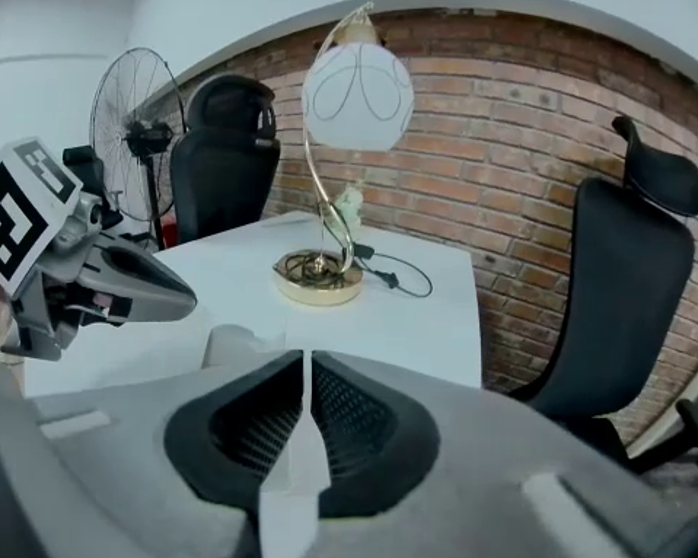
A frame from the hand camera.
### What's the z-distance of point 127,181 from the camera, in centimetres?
~145.1 centimetres

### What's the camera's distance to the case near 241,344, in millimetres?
~246 millimetres

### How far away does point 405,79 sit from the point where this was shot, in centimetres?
~18.1 centimetres

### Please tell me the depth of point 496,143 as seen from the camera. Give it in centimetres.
~50.6 centimetres

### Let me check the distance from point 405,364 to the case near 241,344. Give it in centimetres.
~19.6 centimetres

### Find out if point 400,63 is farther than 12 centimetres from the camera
yes

